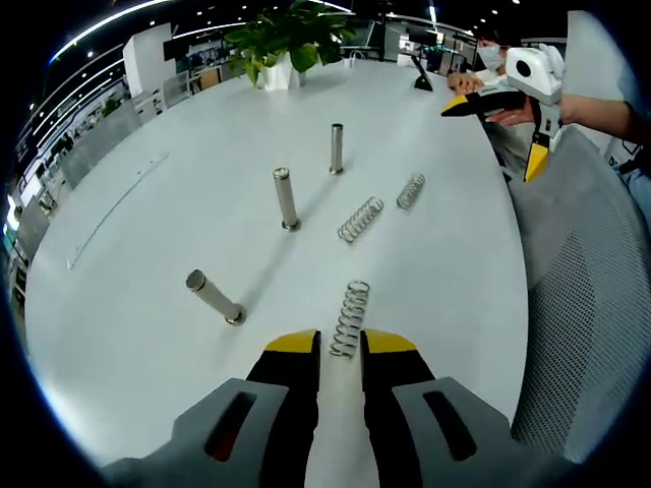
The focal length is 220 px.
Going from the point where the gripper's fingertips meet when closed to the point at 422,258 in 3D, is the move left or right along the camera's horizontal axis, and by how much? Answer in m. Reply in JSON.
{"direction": "right", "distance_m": 0.071}

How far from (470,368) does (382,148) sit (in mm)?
279

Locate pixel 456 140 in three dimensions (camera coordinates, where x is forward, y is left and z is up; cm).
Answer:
(32.3, -22.5, 17.9)

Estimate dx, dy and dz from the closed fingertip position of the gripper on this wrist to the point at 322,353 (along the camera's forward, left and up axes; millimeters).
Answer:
(11, 11, -17)

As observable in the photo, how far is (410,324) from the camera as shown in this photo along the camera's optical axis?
13.7 cm

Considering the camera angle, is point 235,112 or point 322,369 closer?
point 322,369

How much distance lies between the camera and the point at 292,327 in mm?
136

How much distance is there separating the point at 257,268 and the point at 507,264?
9.20 inches

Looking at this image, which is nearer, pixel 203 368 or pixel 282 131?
pixel 203 368

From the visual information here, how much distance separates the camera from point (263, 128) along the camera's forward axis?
1.088 feet

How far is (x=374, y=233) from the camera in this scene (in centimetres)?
18.7

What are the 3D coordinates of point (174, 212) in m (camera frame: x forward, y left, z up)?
(0.206, 0.192, 0.029)

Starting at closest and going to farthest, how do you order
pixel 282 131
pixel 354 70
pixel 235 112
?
pixel 282 131, pixel 235 112, pixel 354 70

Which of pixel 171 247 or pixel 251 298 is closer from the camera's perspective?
pixel 251 298

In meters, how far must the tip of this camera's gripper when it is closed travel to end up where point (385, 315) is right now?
0.041

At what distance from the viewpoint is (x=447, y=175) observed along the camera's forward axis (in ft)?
0.810

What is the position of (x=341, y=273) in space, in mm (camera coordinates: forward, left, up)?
(162, -5, -28)

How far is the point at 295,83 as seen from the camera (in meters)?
0.522

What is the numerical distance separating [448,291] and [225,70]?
505.3 cm

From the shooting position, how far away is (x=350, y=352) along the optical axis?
0.414ft

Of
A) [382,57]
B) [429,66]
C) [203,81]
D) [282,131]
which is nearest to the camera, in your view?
[282,131]

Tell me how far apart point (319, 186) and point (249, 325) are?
15.4cm

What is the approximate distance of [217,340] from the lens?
126 mm

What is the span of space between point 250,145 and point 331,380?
12.50 inches

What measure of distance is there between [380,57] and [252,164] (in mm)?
1902

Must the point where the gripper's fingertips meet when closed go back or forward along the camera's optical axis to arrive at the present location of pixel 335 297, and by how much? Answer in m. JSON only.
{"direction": "forward", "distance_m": 0.035}

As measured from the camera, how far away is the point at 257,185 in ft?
0.751
